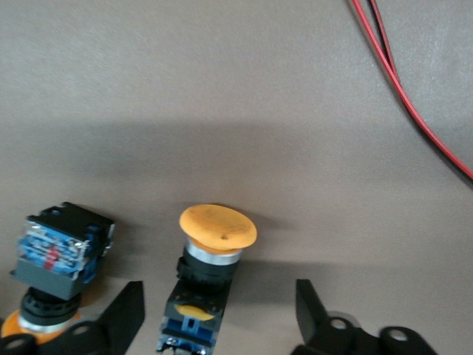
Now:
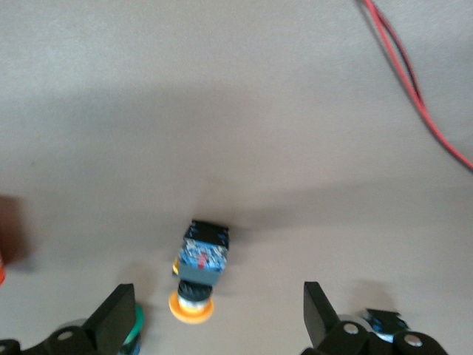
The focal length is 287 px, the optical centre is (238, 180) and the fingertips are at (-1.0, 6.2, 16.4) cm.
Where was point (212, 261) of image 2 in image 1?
[63, 259]
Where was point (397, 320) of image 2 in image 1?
out of view
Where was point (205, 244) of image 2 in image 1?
[59, 233]
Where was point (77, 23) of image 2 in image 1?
out of view
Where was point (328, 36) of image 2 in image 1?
out of view
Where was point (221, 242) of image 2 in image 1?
[85, 235]
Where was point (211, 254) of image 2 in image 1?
[64, 248]
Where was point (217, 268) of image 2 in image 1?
[70, 272]
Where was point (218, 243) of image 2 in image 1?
[79, 235]
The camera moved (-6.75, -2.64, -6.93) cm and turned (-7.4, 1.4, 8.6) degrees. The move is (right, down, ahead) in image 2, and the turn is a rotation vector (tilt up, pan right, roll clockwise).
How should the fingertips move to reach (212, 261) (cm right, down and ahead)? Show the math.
Match in image 1: (63, 259)
Lens distortion: small
Corrected for the turn = (63, 259) rotated by (7.4, -1.4, -8.6) degrees = (70, 246)
Parallax in x = 70 - 212 = -142 px
Pixels from centre = 70 - 238 = -168 px
Depth = (focal length * move right - pixels from centre * move ahead) / parallax = (287 * (-6.75) - (-168) * (-6.93)) / (-142) = (-1937.25 - 1164.24) / (-142) = -3101.49 / (-142) = 21.8 cm
Right of the camera = (x - centre x) * depth / focal length = (212 - 238) * 21.8 / 287 = -2.0 cm
Down from the camera = (y - centre y) * depth / focal length = (261 - 180) * 21.8 / 287 = 6.2 cm
Offset = (right, down, depth) - fingertips = (-2.0, 6.2, 21.8) - (-1.0, 6.2, 16.4) = (-1.0, 0.0, 5.4) cm
Between the fingers? no
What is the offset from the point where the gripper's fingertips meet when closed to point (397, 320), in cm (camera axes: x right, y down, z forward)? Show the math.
Match in image 1: out of view, so can't triangulate
Depth by eye: about 25.9 cm
Right of the camera: about 14.5 cm
Down from the camera: about 12.8 cm
Offset = (right, down, depth) - fingertips = (14.5, 12.8, 25.9) - (-1.0, 6.2, 16.4) = (15.5, 6.6, 9.5) cm
Between the fingers? no
